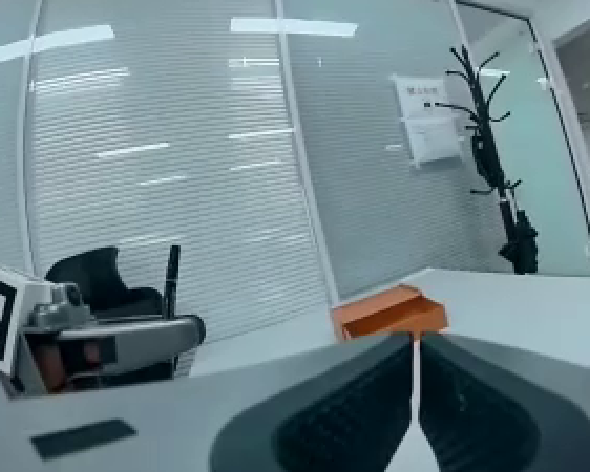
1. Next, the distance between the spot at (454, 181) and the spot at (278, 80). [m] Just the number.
0.990
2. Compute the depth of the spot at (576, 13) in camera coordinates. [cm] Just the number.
133.2
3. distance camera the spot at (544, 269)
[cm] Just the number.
166.0
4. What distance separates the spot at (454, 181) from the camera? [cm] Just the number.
144.8
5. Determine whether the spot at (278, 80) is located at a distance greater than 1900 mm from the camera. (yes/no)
no
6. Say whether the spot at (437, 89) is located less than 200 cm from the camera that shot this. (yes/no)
yes
